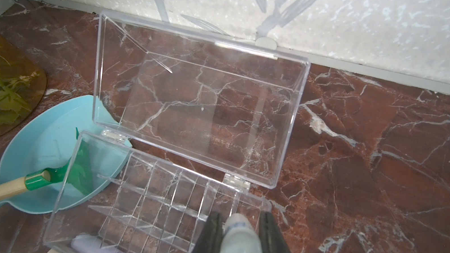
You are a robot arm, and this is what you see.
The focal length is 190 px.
Measured horizontally, which side edge of the photo is a shorter distance from the organizer at pixel [68, 175]: left or right?
(A) right
(B) left
(B) left
Laying a cloth over one half of the frame, left or right, which half leaves the part of the organizer at pixel [68, 175] uncovered?
(A) left
(B) right
(B) right
